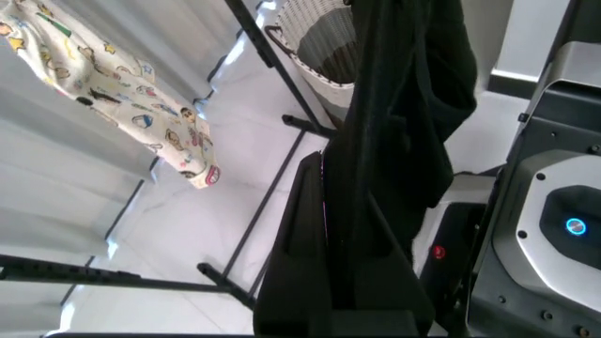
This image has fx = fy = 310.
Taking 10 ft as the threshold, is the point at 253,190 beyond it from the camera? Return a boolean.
false
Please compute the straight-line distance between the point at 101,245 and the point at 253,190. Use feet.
About 2.4 ft, straight-line.
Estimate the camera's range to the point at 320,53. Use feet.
Around 3.8 ft.
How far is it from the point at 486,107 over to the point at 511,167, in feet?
It comes to 2.9 ft.
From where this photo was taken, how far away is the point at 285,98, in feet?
The depth is 4.6 ft.
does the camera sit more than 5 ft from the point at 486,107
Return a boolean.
false
